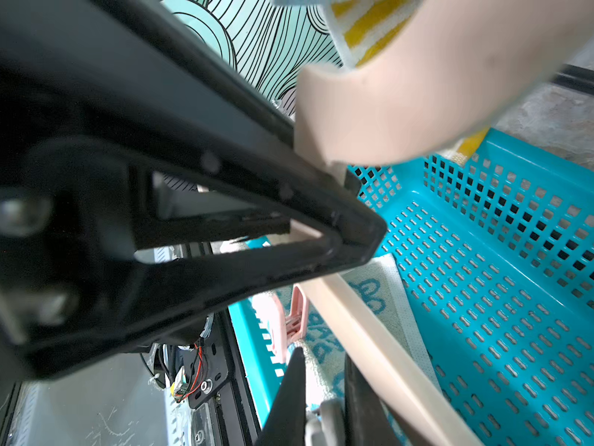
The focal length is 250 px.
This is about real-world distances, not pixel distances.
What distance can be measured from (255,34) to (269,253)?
52.2 centimetres

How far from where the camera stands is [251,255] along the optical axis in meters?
0.065

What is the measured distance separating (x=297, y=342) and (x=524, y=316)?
0.215 metres

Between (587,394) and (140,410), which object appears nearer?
(587,394)

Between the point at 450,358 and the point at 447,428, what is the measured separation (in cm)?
20.3

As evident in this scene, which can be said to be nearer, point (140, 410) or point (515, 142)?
point (515, 142)

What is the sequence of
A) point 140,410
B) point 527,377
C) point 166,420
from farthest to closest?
point 140,410 → point 166,420 → point 527,377

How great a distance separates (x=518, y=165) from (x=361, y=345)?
18.6cm

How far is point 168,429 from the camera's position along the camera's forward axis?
13.79 inches

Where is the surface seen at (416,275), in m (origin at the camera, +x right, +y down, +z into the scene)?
(0.131, 0.054, 0.261)

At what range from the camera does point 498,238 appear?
0.221 meters

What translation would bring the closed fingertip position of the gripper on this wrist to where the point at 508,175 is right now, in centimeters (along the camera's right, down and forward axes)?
(15.4, -8.4, 8.3)

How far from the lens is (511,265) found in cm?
21.8

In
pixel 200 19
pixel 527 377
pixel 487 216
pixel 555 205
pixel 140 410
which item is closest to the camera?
pixel 555 205

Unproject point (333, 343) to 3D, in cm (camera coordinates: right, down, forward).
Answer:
(1.8, 5.4, 12.0)

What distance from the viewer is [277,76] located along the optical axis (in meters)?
0.524

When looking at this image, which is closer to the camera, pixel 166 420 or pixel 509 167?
pixel 509 167

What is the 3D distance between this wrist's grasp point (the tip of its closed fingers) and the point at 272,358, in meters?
0.135

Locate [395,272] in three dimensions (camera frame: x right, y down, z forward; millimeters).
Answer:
(113, 52, 274)

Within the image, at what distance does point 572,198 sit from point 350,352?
0.601 feet

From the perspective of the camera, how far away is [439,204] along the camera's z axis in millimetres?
276

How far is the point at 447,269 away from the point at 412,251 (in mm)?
40

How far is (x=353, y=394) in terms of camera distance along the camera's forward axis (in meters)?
0.067

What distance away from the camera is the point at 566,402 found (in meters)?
0.167

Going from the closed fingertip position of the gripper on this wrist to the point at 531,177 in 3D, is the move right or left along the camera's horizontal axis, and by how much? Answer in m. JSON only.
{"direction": "right", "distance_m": 0.157}

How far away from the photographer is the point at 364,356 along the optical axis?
72 mm

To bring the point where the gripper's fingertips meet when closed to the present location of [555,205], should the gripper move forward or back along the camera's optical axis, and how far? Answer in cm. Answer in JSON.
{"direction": "forward", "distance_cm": 6.1}
